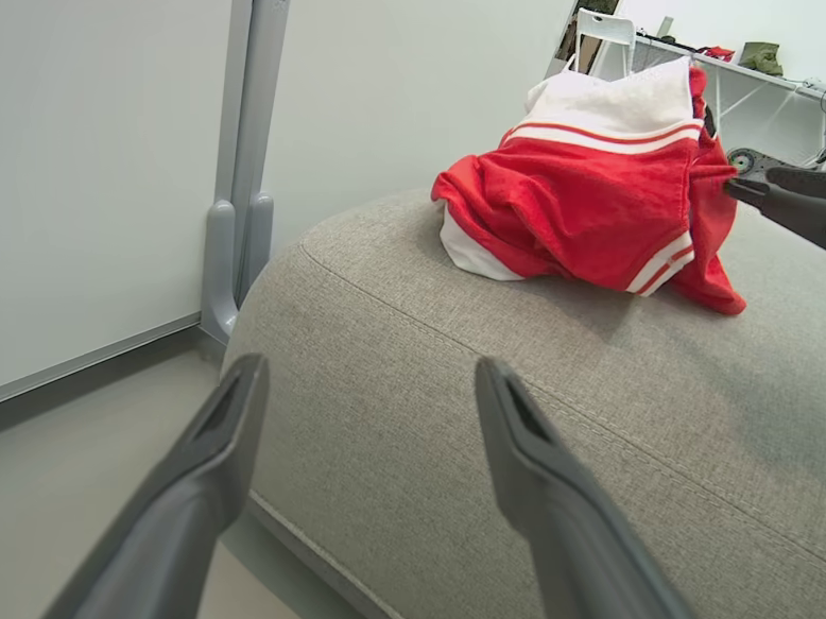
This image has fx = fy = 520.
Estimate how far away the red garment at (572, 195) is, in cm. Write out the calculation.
Real span ≈ 17.3 cm
Opposite edges: (445, 205), (721, 185)
Span in the image = √((721 − 445)² + (205 − 185)²) = 277 px
Distance from the camera = focal length × real span ÷ span in the image = 520 × 17.3 ÷ 277 = 32.5 cm
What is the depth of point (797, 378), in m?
0.324
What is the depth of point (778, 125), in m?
2.912
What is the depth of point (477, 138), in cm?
115.0
